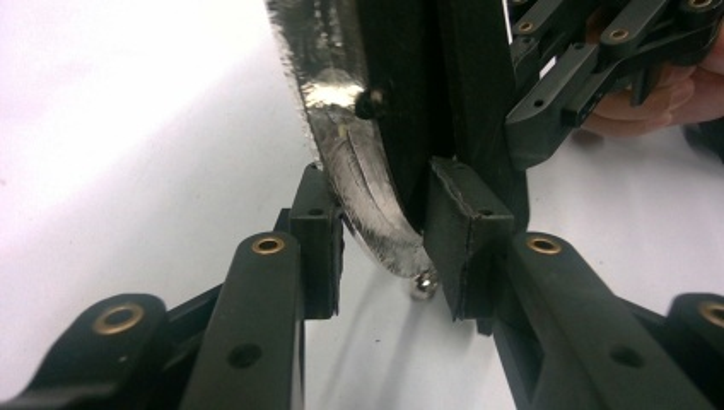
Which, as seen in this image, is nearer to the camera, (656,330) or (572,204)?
(656,330)

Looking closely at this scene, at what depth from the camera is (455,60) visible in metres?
0.103

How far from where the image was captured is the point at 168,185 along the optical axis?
155mm

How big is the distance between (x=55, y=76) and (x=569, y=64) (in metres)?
0.235

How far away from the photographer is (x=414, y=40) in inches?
3.63

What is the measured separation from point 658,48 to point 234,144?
0.559 ft

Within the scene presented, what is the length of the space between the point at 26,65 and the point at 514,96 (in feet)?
0.768

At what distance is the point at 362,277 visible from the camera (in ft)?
0.470

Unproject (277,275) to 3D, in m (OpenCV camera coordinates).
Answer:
(-0.015, 0.013, 0.067)

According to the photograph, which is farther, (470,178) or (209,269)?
(209,269)

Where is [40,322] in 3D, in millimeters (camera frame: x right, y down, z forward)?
(-99, 36, 113)

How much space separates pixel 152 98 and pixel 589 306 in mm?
205

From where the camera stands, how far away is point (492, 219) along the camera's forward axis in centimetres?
7.6

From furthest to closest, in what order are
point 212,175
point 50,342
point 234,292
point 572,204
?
1. point 572,204
2. point 212,175
3. point 50,342
4. point 234,292

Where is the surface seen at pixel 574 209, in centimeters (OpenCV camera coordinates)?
(11.0, 0.3, 18.9)

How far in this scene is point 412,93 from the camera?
9.9 centimetres

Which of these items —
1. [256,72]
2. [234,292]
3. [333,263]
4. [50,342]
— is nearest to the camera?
[234,292]

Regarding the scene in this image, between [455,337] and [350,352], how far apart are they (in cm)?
3.9

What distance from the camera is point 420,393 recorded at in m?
0.120

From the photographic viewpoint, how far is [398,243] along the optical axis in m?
0.101

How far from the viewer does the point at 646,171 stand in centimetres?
22.2

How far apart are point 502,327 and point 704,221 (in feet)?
0.656

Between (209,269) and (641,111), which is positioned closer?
(209,269)
